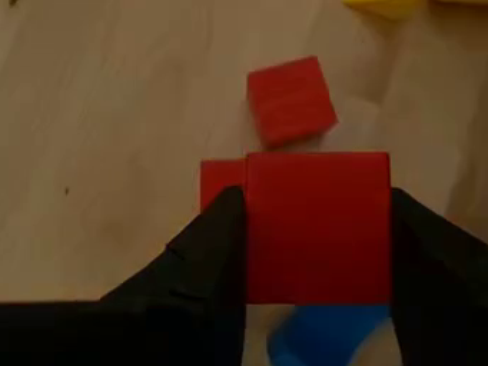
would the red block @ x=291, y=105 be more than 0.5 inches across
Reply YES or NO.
YES.
